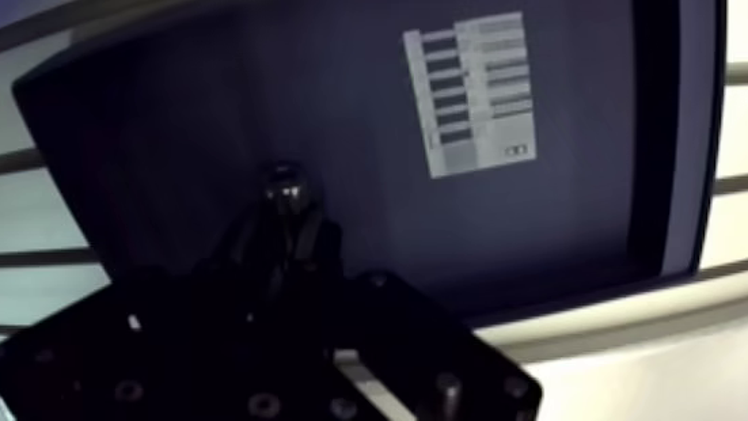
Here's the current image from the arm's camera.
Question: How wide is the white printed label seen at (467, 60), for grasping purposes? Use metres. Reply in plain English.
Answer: The true width of the white printed label seen at (467, 60) is 0.036 m.

